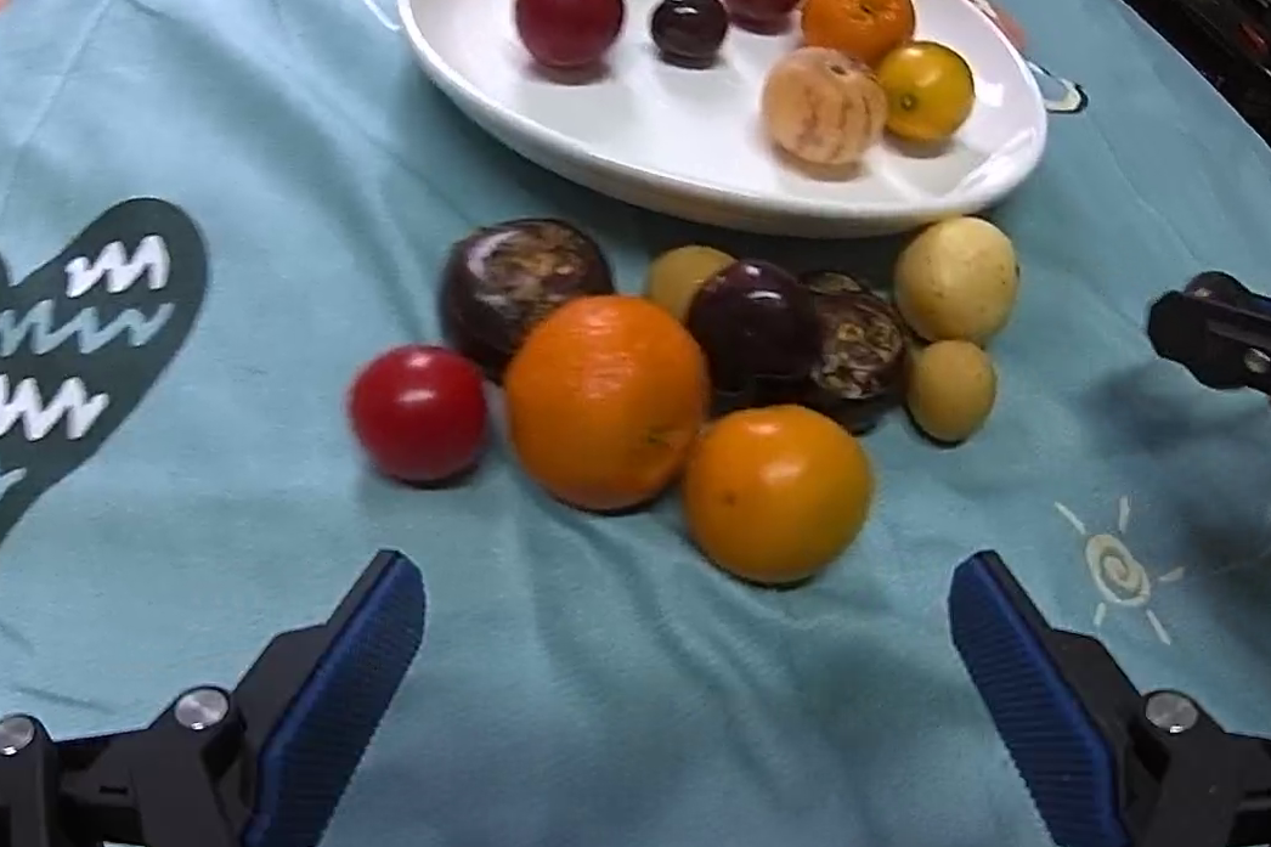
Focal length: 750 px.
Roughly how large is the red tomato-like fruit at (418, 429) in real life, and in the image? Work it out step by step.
Real size ≈ 3.1 cm
Edge pixels: (414, 344), (422, 486)
Size in the image = sqrt((422 - 414)^2 + (486 - 344)^2) = 142 px
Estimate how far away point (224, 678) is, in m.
0.124
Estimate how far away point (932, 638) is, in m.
0.157
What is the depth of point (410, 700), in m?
0.132
